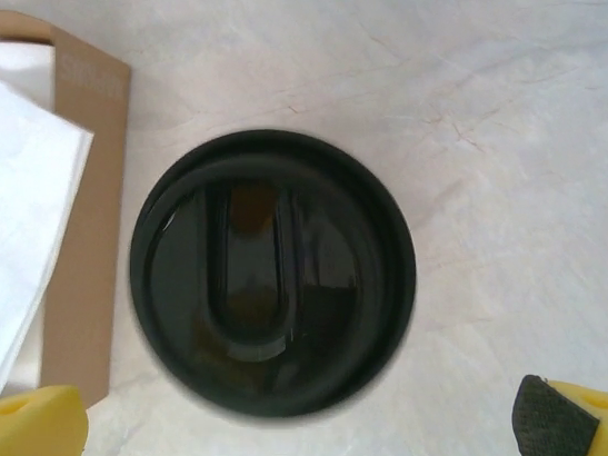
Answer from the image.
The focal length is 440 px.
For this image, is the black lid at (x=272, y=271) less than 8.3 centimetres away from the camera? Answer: no
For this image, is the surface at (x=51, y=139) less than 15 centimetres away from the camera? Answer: no
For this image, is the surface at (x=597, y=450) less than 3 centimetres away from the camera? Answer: no
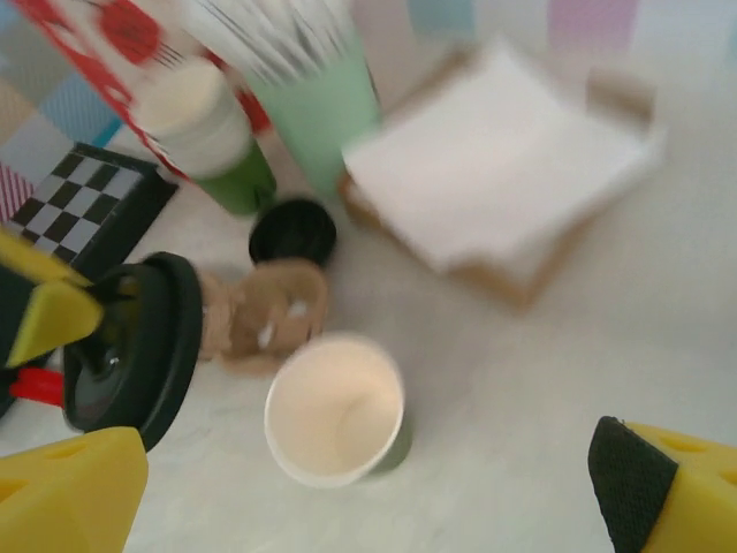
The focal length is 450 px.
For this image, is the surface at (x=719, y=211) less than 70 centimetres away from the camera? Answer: yes
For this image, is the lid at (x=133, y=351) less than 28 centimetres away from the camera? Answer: yes
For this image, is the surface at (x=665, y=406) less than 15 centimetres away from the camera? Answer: no
